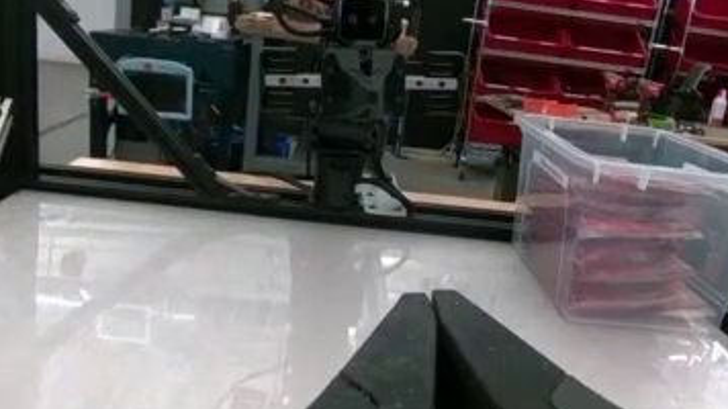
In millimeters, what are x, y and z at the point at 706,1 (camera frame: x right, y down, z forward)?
(1975, -1175, 3797)

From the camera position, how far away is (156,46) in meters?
2.61

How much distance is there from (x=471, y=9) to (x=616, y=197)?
4.01m

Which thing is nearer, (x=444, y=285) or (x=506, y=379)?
(x=506, y=379)

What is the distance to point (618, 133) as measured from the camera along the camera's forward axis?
73.1 cm

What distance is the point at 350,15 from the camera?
58.9 cm

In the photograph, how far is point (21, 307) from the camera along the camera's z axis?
0.48 metres

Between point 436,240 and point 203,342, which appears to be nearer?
point 203,342

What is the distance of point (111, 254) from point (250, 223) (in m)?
0.17

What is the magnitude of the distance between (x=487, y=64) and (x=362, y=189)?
10.877 ft

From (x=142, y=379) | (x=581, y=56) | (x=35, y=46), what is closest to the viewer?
(x=142, y=379)

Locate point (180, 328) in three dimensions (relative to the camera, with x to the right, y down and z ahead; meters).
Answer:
(-0.134, 0.090, 0.482)

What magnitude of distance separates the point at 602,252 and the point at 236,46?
229.8 cm

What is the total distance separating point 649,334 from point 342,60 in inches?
13.93

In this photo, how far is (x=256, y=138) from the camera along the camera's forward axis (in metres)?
2.89

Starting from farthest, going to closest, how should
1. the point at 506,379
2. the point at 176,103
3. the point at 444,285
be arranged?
the point at 176,103
the point at 444,285
the point at 506,379

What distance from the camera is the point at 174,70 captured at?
2583mm

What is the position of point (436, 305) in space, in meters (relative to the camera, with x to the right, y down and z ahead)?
(0.011, 0.015, 0.100)

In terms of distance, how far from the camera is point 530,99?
3.57 metres

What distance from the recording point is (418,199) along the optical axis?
0.84 m

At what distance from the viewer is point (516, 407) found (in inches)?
2.62

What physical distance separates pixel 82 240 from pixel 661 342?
0.53 m

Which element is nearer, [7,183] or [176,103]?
[7,183]
